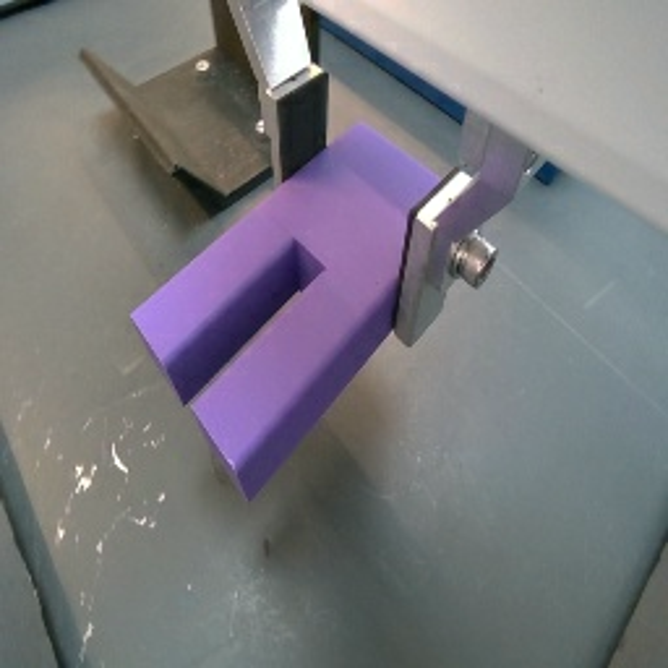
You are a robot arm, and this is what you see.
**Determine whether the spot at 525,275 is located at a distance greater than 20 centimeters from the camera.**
yes

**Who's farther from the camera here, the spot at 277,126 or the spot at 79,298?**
the spot at 79,298

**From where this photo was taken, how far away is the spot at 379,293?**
around 12.9 centimeters

